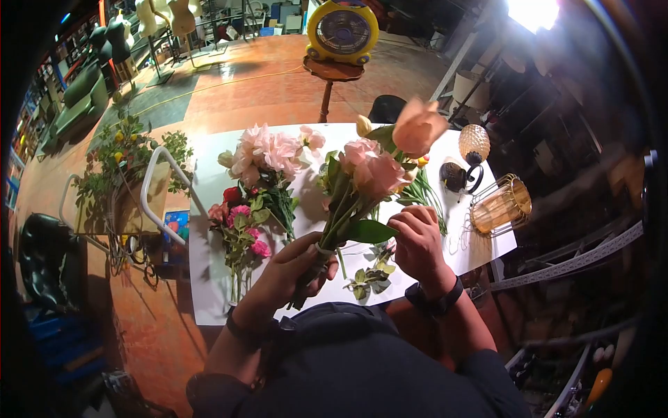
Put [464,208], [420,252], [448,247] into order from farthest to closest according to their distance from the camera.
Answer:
[464,208]
[448,247]
[420,252]

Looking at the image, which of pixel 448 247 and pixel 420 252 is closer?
pixel 420 252

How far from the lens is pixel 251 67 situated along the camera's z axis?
200.0 centimetres

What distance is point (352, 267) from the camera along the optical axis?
0.635 metres

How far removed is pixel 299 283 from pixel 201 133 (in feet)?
6.543

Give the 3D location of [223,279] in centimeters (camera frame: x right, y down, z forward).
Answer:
(-32.6, 21.9, 54.6)

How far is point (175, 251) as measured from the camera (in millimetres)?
697

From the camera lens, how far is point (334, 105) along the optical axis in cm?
192.2

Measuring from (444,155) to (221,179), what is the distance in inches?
37.91

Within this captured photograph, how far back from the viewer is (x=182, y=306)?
3.369 feet

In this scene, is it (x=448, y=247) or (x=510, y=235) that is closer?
(x=448, y=247)

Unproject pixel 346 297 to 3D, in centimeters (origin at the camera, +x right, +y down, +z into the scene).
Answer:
(3.8, 27.2, 59.2)

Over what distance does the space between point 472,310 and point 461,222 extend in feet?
1.939

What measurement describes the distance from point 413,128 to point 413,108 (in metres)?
0.019

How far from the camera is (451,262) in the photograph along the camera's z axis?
69.3 cm

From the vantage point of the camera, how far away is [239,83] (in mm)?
1814

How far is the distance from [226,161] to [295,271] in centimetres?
46.7

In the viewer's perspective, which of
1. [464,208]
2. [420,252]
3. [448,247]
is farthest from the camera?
[464,208]

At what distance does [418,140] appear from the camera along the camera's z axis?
0.183m

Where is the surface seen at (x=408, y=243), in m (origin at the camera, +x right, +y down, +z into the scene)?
(0.101, 0.051, 0.273)

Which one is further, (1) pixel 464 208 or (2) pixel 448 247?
(1) pixel 464 208

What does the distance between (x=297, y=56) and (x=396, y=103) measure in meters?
1.475

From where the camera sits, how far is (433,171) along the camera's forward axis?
33.62 inches
